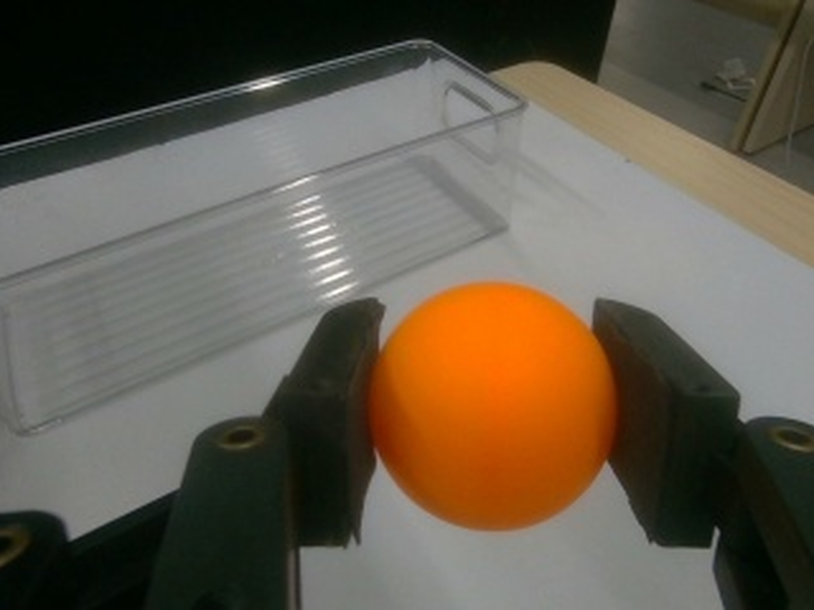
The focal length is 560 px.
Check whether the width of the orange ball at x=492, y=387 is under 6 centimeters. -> Yes.
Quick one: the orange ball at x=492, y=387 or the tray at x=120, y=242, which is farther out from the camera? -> tray
